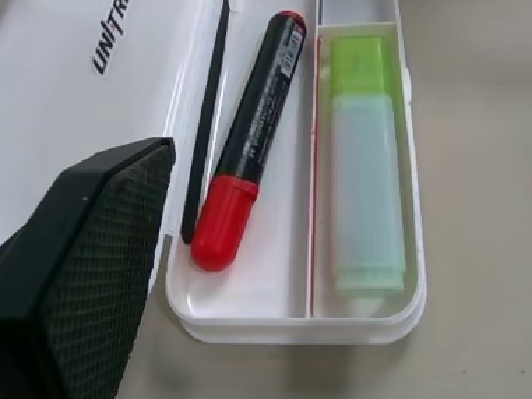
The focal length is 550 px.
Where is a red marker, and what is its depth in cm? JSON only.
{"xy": [232, 193], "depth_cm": 20.0}
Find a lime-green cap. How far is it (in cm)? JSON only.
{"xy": [359, 59], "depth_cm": 23.3}
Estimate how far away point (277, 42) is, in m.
0.24
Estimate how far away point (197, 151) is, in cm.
21.7
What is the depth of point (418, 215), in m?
0.19
